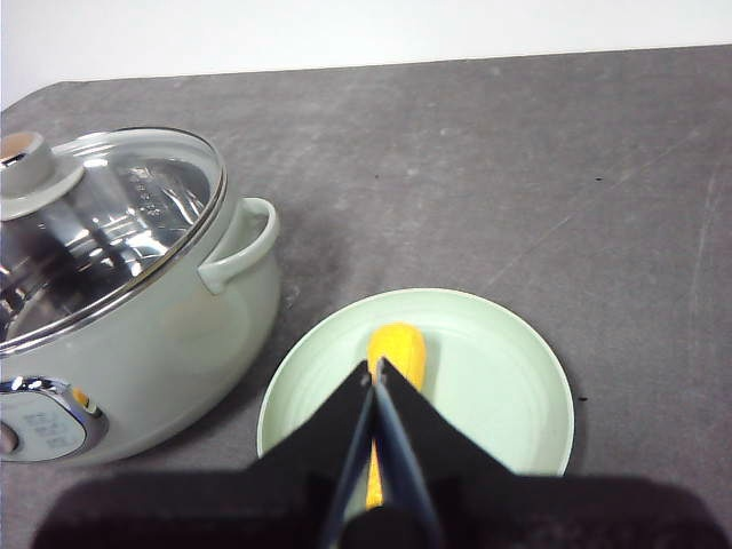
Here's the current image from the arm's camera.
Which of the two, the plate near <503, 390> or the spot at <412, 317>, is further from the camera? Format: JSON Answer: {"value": "spot at <412, 317>"}
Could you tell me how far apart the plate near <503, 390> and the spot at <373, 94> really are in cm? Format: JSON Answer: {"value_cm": 50.0}
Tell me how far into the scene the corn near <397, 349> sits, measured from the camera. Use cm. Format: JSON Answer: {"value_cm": 34.4}
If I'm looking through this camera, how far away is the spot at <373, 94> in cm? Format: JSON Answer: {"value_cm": 71.3}
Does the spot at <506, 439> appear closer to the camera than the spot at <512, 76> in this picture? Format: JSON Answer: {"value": true}
